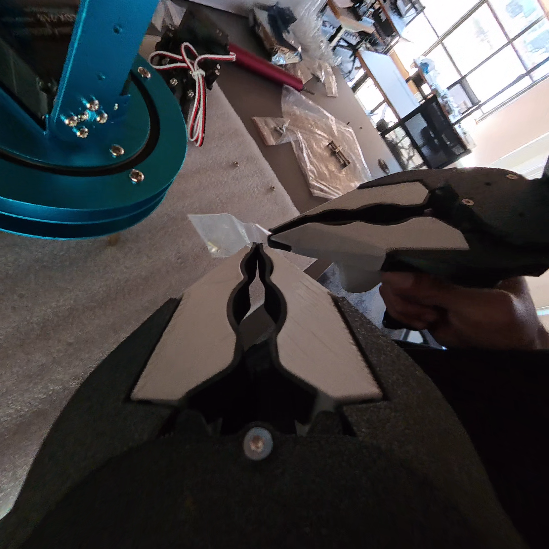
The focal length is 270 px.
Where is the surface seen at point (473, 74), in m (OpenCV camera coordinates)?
(3.343, -3.388, 4.629)

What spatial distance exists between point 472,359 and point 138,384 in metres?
0.247

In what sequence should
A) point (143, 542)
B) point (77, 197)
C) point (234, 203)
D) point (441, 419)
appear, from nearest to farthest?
point (143, 542)
point (441, 419)
point (77, 197)
point (234, 203)

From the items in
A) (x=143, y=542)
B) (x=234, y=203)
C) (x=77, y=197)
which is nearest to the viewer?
(x=143, y=542)

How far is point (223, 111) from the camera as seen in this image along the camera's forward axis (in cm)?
28.6

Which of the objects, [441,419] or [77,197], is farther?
[77,197]

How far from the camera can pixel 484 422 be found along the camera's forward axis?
0.201m

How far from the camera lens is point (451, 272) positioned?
0.135 metres

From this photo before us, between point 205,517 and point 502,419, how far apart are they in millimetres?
243

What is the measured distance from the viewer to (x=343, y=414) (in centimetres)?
6.2

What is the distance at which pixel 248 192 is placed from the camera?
10.57 inches

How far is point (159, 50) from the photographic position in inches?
9.48

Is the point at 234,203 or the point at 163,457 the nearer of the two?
the point at 163,457

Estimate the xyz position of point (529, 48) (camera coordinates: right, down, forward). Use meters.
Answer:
(3.862, -3.456, 4.215)

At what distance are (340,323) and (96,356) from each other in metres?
0.142

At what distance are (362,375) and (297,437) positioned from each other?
2.5 centimetres

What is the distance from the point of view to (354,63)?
3.773m

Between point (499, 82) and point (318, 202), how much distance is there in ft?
20.762

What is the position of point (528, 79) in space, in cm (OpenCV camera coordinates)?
(400.7, -309.8, 439.2)

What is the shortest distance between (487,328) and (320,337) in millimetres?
165

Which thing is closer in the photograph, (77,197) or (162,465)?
(162,465)

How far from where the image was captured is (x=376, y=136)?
556mm

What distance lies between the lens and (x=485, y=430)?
0.198 m
